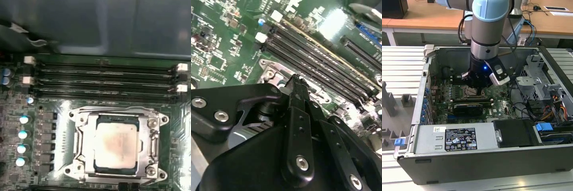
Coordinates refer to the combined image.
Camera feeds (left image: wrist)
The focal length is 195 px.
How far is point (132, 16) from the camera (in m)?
0.135
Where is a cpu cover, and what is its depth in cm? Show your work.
Location: (149, 139)
Opposite edges: (74, 143), (158, 146)
Size in the image = sqrt((158 - 74)^2 + (146 - 143)^2) = 84 px
True size ≈ 8.3 cm
Depth = focal length * true size / size in the image = 195 * 8.3 / 84 = 19.3 cm
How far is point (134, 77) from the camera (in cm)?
19.8
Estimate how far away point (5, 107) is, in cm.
19.7
